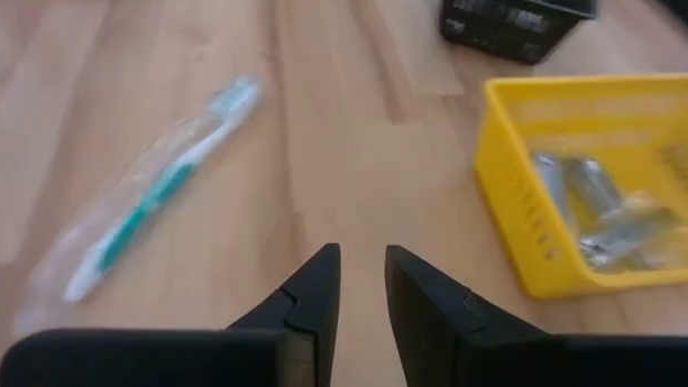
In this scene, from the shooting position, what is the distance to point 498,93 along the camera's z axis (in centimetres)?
19.6

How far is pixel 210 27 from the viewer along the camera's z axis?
29.2 centimetres

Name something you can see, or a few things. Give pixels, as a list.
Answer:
- clear wrapper (158, 193)

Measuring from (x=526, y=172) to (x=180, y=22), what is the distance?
0.28 m

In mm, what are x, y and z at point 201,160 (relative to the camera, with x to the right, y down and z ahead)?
(-85, -19, 214)

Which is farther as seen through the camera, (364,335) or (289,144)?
(289,144)

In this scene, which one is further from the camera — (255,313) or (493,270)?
(493,270)

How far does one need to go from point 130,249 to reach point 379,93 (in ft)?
0.62

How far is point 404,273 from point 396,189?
0.444 feet

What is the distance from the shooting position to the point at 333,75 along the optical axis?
272mm

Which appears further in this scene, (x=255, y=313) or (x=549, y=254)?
(x=549, y=254)

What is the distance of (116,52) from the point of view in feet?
0.87

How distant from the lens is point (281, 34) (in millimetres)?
295

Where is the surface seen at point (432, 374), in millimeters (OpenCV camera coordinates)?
(17, 36, 72)

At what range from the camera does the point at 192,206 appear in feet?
0.66

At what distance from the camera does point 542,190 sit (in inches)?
6.13

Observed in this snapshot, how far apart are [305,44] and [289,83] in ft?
0.16

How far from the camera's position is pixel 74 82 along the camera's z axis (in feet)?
0.80
